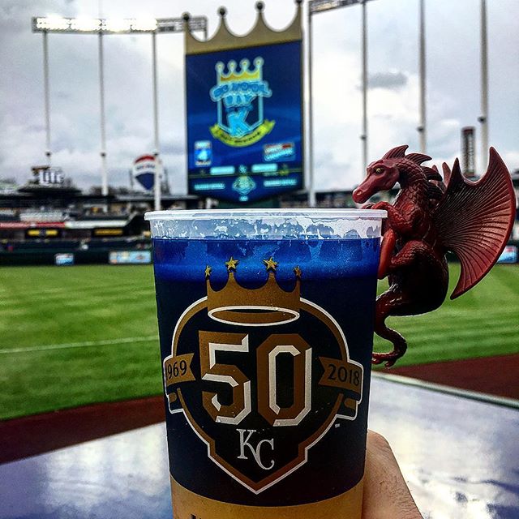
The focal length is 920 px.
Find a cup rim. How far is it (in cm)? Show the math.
Pixel: (263, 212)
Opposite edges: (144, 215), (385, 212)
Size in pixels = √((385 - 144)² + (215 - 212)²) = 241 px
Real size ≈ 9.3 cm
Distance = focal length · real size / size in pixels = 920 · 9.3 / 241 = 35.5 cm
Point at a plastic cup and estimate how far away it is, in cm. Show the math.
Pixel: (265, 358)
Opposite edges: (265, 212), (265, 518)
Size in pixels = 518 - 212 = 306 px
Real size ≈ 11.8 cm
Distance = focal length · real size / size in pixels = 920 · 11.8 / 306 = 35.5 cm
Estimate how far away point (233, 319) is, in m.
0.349
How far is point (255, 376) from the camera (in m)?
0.351
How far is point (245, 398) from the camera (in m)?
0.352
